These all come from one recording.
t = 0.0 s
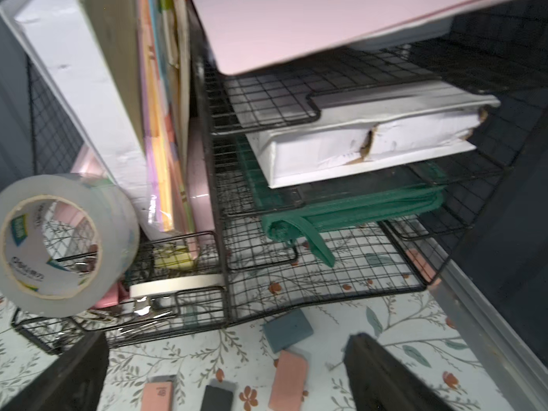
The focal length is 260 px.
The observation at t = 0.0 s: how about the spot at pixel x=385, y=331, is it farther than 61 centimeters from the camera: Nope.
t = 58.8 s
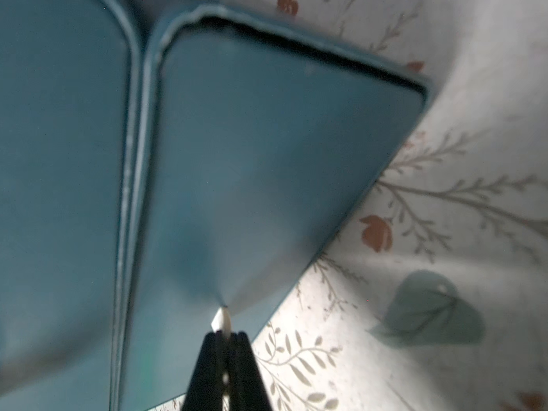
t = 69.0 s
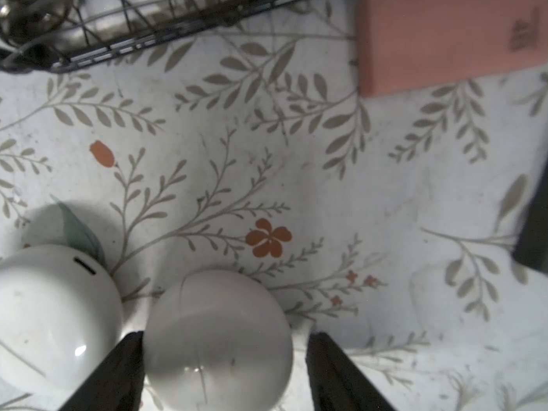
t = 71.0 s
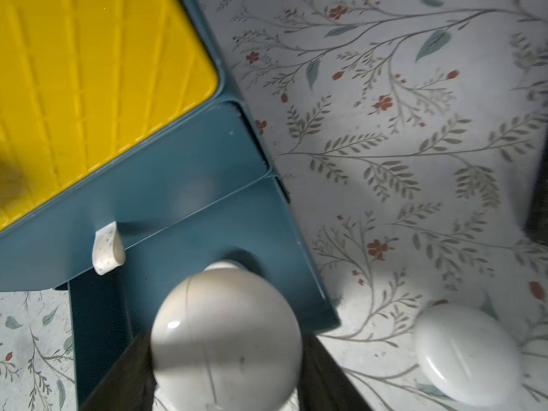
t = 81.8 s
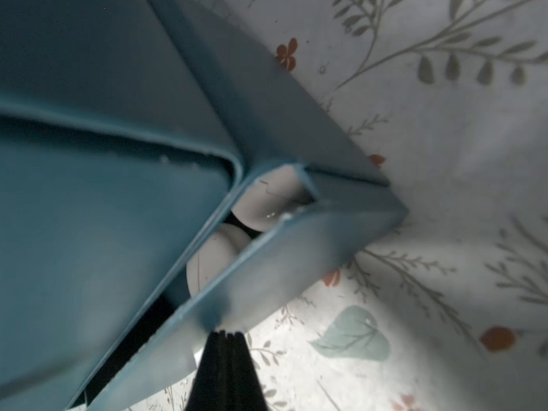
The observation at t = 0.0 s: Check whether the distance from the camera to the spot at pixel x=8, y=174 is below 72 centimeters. Yep.
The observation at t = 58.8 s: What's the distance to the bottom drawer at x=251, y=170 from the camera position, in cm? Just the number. 5.6
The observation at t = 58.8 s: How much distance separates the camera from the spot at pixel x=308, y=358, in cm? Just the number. 12.4
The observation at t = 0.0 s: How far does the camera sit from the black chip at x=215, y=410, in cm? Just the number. 21.8
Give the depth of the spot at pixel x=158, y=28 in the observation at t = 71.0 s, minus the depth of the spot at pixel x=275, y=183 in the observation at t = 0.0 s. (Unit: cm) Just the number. -13.9
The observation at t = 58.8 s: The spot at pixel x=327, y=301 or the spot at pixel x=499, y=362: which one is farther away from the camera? spot at pixel x=327, y=301
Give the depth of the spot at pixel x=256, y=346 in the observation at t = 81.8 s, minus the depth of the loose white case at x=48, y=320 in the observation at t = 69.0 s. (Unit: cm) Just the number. 7.5
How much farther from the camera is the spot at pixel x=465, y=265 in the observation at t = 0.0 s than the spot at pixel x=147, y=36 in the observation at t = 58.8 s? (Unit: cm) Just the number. 34.7
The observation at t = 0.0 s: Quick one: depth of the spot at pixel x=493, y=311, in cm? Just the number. 34.3
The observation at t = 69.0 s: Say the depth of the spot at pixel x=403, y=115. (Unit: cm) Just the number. 8.8
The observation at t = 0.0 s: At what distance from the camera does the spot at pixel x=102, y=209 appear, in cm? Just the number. 18.2
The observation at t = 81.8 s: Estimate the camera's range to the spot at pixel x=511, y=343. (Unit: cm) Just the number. 8.8
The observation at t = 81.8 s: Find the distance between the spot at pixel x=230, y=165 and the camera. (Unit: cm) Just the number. 4.1
